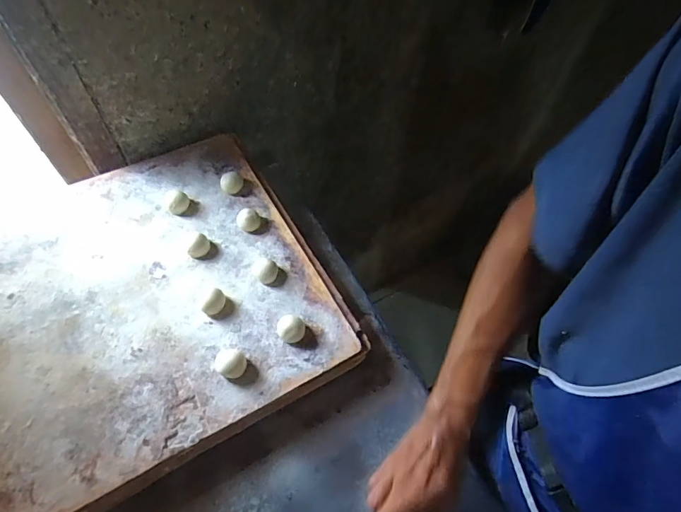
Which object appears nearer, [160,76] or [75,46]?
[75,46]

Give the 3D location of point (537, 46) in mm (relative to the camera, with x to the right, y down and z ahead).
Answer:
(484, -515, 1024)

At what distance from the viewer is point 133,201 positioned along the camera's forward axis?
60.7 centimetres

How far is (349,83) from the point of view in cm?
83.0

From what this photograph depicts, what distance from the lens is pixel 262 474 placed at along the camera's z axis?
1.539 ft

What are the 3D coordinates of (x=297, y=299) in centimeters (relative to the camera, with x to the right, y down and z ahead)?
(-5.6, 5.6, 53.5)

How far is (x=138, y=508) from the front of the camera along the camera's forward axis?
1.452ft

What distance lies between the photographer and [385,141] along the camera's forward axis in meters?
1.040

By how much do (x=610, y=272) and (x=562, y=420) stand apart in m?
0.151

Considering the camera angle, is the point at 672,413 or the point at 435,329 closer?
the point at 672,413

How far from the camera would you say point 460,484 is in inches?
18.54

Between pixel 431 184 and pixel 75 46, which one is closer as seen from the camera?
pixel 75 46

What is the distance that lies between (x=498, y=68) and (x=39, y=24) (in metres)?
0.981

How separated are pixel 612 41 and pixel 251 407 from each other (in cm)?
120.3

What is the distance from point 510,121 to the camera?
4.071ft

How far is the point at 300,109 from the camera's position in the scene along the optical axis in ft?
2.604

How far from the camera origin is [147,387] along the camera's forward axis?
0.468 metres

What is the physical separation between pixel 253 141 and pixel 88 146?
0.271m

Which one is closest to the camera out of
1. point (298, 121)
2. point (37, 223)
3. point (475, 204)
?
point (37, 223)

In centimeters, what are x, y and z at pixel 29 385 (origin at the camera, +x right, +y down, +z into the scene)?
(-34.7, 14.4, 46.4)

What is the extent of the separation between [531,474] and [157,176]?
61.9 centimetres

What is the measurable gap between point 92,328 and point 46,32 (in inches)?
14.25

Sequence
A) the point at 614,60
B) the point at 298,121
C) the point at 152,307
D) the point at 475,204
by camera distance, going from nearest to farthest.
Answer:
the point at 152,307
the point at 298,121
the point at 614,60
the point at 475,204
